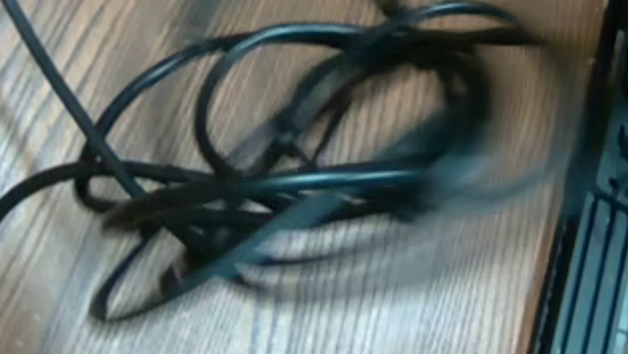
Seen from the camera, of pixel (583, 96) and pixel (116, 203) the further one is pixel (583, 96).
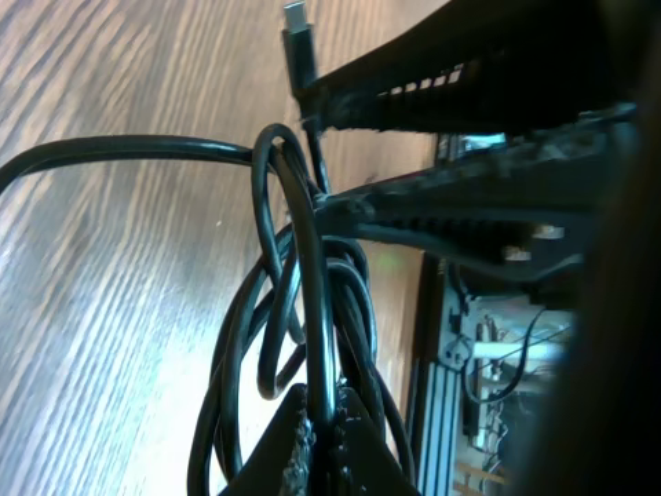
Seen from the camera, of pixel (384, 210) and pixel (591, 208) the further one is pixel (384, 210).
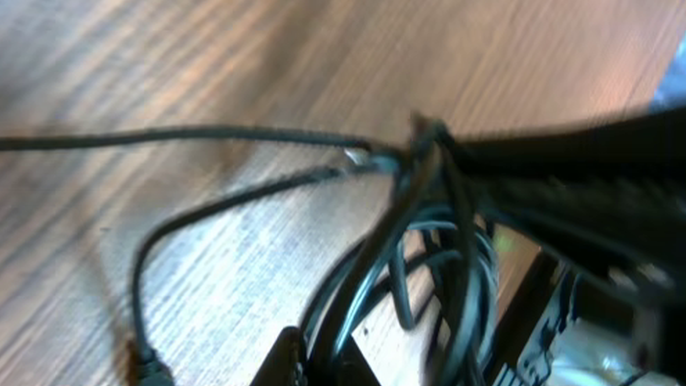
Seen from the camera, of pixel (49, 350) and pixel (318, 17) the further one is pixel (318, 17).
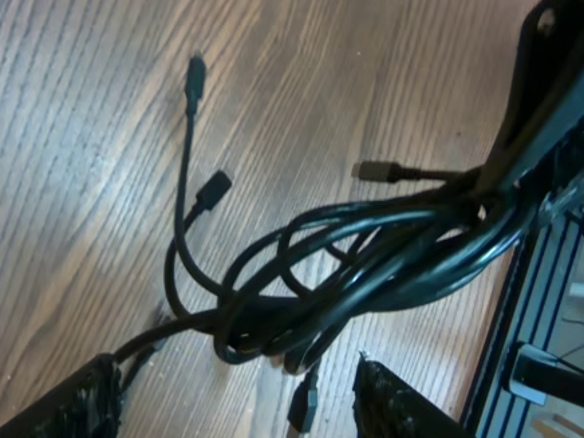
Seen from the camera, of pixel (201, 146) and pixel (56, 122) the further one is pixel (201, 146).
